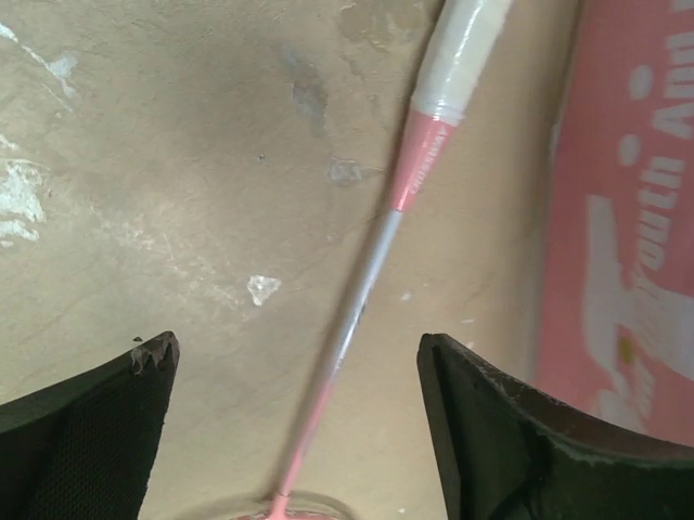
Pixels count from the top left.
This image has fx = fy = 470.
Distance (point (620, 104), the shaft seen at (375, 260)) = 5.2 in.
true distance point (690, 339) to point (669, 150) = 2.9 in.
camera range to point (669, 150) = 7.2 in.
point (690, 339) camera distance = 7.3 in.
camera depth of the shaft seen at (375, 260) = 9.8 in.
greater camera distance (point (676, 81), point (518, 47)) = Point (518, 47).
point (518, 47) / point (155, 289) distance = 8.0 in.
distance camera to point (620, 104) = 8.0 in.
